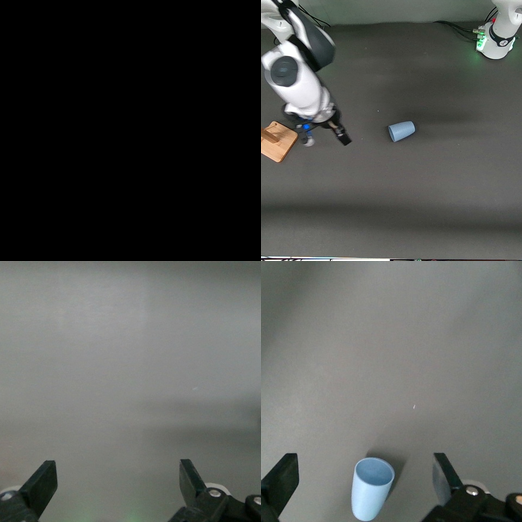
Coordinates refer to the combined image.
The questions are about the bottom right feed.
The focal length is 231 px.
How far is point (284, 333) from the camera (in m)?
0.440
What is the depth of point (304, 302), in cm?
42.4
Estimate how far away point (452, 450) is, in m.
0.463
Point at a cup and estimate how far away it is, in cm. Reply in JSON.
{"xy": [371, 490], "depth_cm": 38.5}
